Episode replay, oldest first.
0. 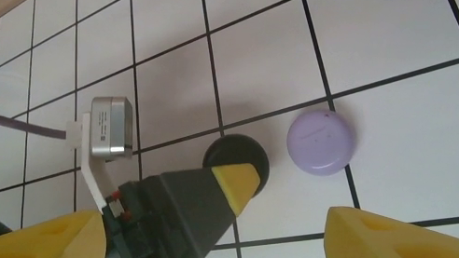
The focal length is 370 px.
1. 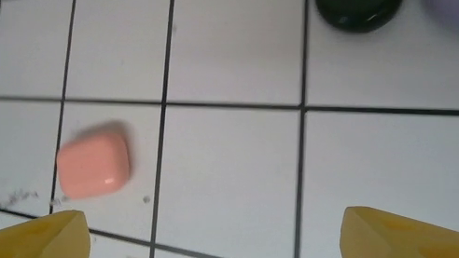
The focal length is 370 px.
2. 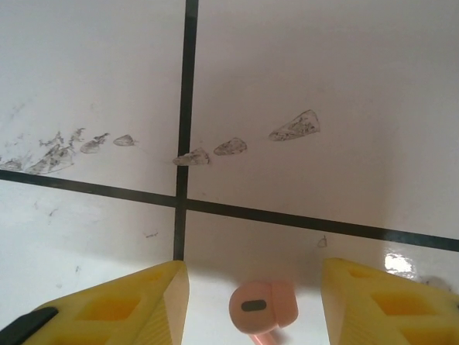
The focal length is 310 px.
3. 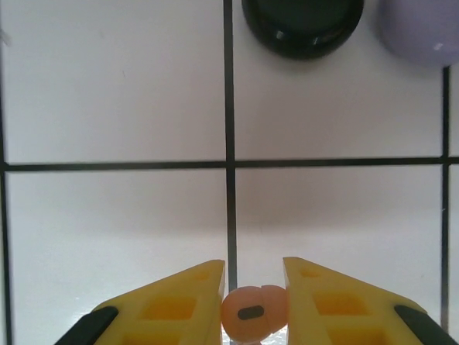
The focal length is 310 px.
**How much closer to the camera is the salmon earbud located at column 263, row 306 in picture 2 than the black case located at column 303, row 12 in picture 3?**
1.0 inches.

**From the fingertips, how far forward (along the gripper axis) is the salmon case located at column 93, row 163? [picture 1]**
~5.9 inches.

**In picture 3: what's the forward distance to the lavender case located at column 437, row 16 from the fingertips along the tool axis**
~2.5 inches.

